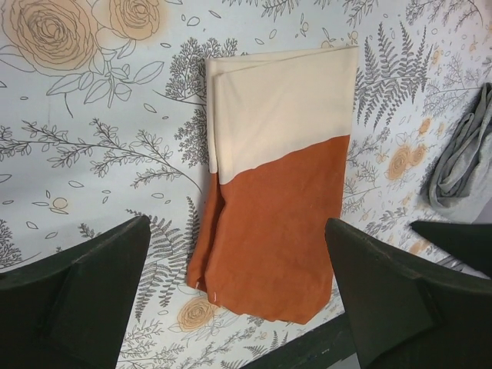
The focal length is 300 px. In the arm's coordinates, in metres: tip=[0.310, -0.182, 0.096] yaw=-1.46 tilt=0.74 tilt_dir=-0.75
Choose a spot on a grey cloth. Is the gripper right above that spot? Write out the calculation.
Grey cloth: at (460, 184)
Going straight down, the gripper lands at: (173, 174)
Gap right in the picture ≈ 0.390 m
Gap up in the picture ≈ -0.085 m
Picture right, in the arm's axes = (cos(yaw), sin(yaw)) = (cos(-1.46), sin(-1.46)) = (0.111, -0.994)
Picture up, in the arm's axes = (-sin(yaw), cos(yaw)) = (0.994, 0.111)
Move = gap right × picture right + gap up × picture up = 0.390 × (0.111, -0.994) + (-0.085) × (0.994, 0.111) = (-0.041, -0.397) m
New position = tip + move = (0.310, -0.182) + (-0.041, -0.397) = (0.269, -0.579) m
Length of the move = √((-0.041)² + (-0.397)²) = 0.399 m
Lined up (within 0.02 m)? 0.399 ≥ 0.02, so no
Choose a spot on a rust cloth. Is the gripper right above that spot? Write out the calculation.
Rust cloth: at (279, 107)
Going straight down, the gripper lands at: (173, 174)
Gap right in the picture ≈ 0.085 m
Gap up in the picture ≈ 0.040 m
Picture right, in the arm's axes = (cos(yaw), sin(yaw)) = (cos(-1.46), sin(-1.46)) = (0.111, -0.994)
Picture up, in the arm's axes = (-sin(yaw), cos(yaw)) = (0.994, 0.111)
Move = gap right × picture right + gap up × picture up = 0.085 × (0.111, -0.994) + 0.040 × (0.994, 0.111) = (0.049, -0.080) m
New position = tip + move = (0.310, -0.182) + (0.049, -0.080) = (0.359, -0.262) m
Length of the move = √(0.049² + (-0.080)²) = 0.094 m
Lined up (within 0.02 m)? 0.094 ≥ 0.02, so no
